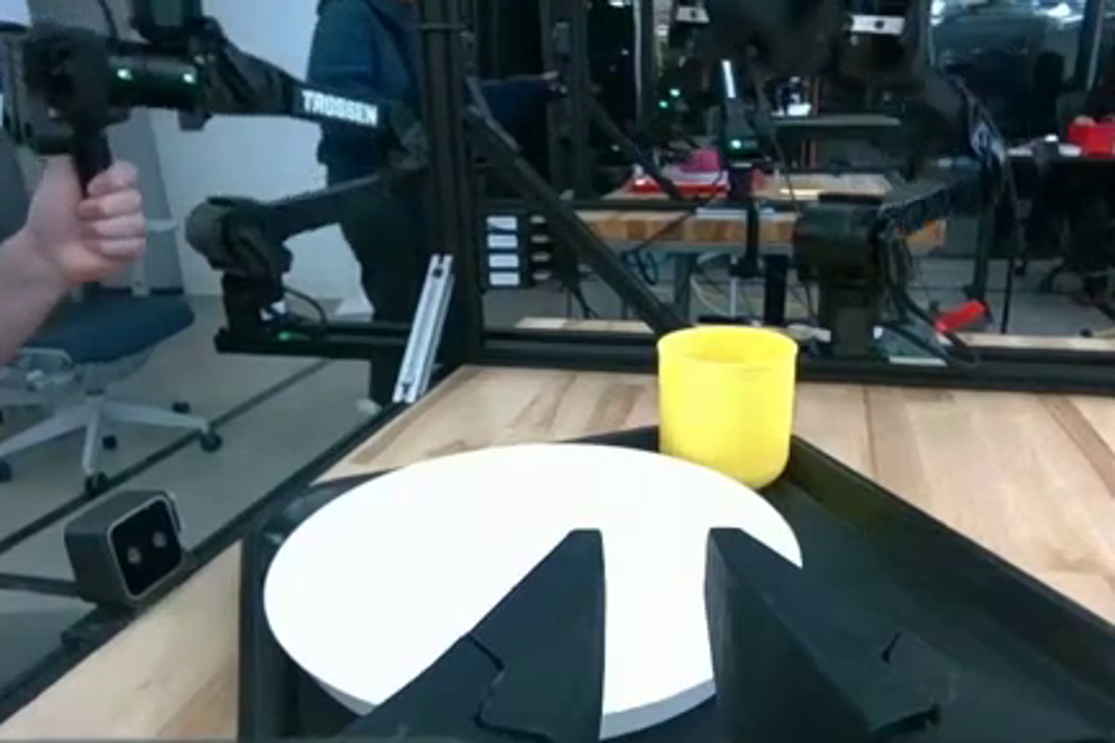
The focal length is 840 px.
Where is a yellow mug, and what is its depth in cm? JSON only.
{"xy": [708, 424], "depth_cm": 51.5}
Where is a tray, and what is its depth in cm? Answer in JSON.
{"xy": [1100, 687], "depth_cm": 34.1}
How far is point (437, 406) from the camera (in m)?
0.70
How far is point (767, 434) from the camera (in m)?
0.52
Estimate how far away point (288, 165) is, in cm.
384.2
